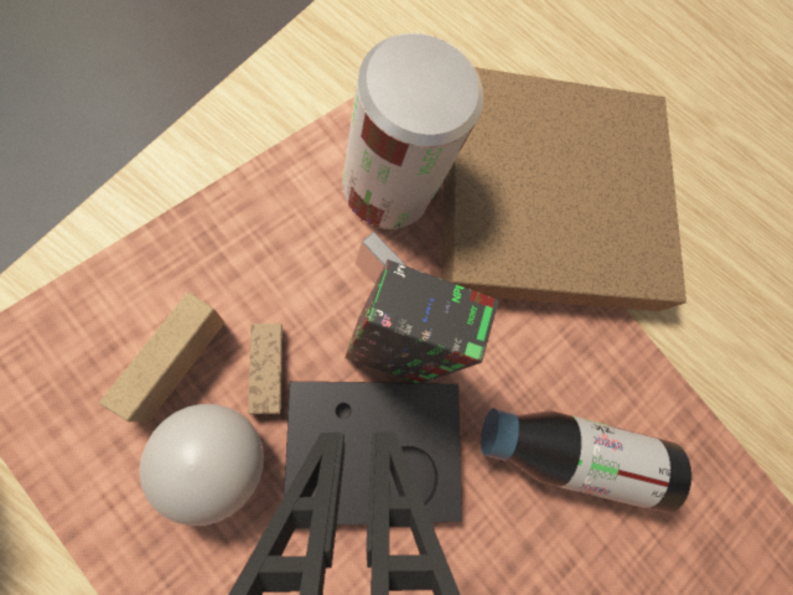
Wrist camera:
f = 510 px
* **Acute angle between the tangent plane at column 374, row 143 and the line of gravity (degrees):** 0 deg
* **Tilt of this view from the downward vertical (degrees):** 17 deg
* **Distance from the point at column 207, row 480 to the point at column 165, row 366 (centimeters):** 6.8 cm
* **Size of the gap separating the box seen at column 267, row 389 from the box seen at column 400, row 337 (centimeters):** 4.0 cm
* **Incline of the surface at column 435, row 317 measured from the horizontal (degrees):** 0 deg
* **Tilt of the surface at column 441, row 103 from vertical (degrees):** 90 deg
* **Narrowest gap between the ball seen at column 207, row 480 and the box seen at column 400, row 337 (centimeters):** 6.9 cm
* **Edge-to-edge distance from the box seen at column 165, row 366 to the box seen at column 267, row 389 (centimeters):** 1.8 cm
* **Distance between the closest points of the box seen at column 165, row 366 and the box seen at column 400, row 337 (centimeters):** 8.1 cm
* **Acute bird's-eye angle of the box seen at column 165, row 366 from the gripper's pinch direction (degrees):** 57 deg
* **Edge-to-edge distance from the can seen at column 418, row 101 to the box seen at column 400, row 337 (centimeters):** 6.5 cm
